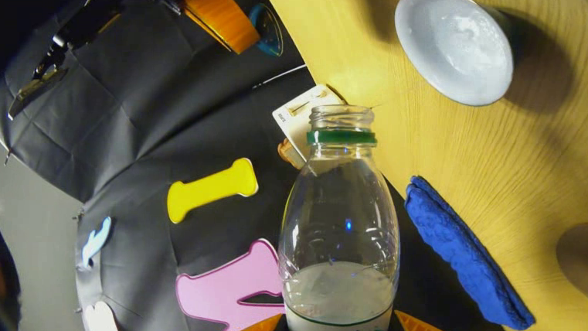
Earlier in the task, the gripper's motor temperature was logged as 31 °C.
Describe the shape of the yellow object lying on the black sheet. It is a long, narrow bar with wider ends, like a bone or a capital letter I.
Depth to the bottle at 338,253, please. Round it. 9 centimetres
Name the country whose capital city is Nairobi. Nairobi is the capital of Kenya.
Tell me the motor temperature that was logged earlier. The logged motor temperature was 31 °C.
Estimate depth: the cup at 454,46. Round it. 8 centimetres
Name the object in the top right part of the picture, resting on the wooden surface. a white bowl
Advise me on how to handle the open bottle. Grip it gently around the body and keep it upright, since it has no cap and anything inside could spill.
